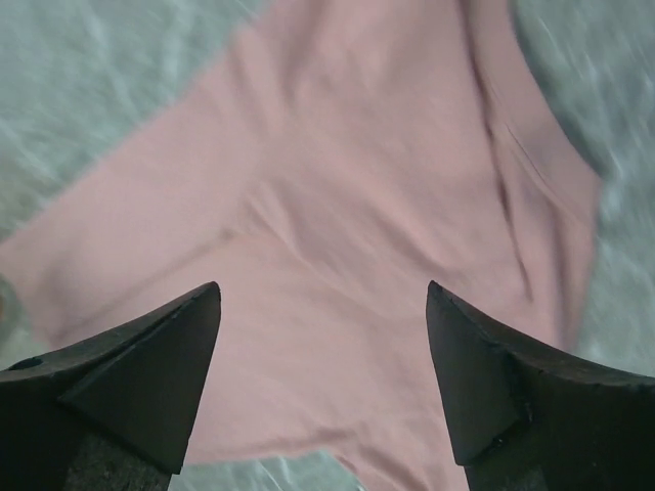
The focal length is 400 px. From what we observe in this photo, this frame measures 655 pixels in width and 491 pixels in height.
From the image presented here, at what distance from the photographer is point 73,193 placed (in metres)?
0.43

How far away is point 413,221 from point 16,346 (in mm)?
611

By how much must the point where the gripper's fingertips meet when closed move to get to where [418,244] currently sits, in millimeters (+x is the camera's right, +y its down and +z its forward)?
(63, -17, 134)

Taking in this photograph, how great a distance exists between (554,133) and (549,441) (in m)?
0.22

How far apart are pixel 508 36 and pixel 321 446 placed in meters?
0.36

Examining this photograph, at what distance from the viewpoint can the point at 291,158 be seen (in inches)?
12.10

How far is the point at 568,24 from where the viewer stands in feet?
0.71

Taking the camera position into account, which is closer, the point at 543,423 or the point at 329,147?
the point at 543,423

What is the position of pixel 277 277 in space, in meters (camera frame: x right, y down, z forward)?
(-0.049, 0.029, 0.342)

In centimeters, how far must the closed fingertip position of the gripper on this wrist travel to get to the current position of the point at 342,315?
18.0

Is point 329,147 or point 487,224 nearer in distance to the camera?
point 487,224

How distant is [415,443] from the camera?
1.075ft

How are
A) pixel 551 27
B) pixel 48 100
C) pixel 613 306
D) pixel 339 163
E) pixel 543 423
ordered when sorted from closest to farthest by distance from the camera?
pixel 543 423 → pixel 551 27 → pixel 613 306 → pixel 339 163 → pixel 48 100

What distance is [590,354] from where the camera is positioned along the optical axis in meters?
0.25

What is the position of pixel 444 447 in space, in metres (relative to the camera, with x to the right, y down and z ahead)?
(0.086, 0.162, 0.316)

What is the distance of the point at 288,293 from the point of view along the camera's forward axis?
342 mm

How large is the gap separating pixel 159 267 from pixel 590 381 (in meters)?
0.40

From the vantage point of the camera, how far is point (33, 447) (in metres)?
0.06

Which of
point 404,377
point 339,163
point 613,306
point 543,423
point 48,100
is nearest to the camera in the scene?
point 543,423

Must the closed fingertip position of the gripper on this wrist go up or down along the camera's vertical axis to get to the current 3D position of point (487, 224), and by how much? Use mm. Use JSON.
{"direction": "up", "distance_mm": 31}

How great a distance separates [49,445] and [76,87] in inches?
16.74

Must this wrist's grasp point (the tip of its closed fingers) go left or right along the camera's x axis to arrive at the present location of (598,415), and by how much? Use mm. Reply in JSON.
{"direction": "right", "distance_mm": 38}

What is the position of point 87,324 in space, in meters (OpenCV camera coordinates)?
(-0.299, 0.098, 0.481)

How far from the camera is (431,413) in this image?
12.35 inches

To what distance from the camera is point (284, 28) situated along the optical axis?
283 mm

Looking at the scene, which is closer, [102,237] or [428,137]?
[428,137]

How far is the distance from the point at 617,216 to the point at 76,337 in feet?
1.87
